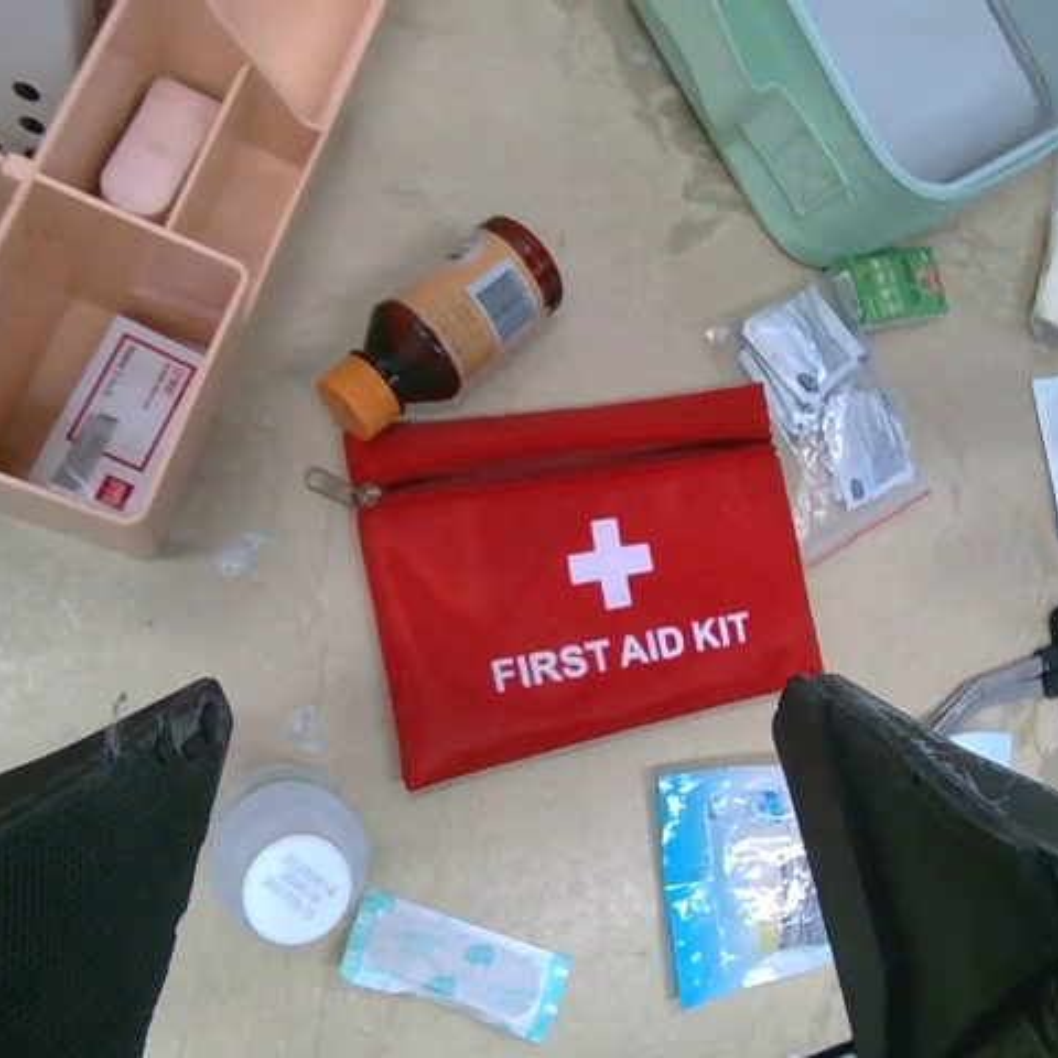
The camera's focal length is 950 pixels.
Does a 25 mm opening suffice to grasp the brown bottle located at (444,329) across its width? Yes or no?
No.
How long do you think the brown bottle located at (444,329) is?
About 102 mm.
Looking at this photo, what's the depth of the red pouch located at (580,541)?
About 384 mm.
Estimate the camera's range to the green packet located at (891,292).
About 454 mm.
